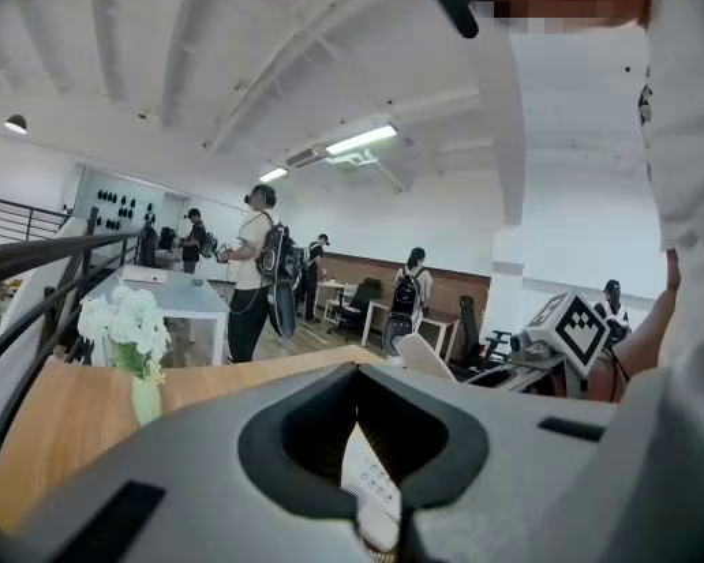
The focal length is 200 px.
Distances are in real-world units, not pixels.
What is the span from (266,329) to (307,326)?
0.755m

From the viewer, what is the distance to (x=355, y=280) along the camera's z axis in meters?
4.230

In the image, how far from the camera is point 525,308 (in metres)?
2.231

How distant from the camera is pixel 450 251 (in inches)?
119.75

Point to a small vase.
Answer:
(146, 398)

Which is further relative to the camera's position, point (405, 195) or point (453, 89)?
point (405, 195)

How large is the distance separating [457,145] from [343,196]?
2712 mm

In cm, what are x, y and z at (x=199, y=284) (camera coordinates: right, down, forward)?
(-123.4, 4.0, 145.8)

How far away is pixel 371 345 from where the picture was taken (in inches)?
125.21

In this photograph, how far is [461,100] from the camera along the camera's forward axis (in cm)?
169.5

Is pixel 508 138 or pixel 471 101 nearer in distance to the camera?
pixel 508 138

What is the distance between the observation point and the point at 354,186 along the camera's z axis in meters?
4.318

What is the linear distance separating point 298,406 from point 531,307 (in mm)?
3179

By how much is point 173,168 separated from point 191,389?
5981mm

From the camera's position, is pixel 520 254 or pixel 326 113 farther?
pixel 326 113

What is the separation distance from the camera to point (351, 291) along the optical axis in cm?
397.6

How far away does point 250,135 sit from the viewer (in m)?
3.422

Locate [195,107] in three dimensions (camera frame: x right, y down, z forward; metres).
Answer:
(-2.998, -3.265, 2.552)
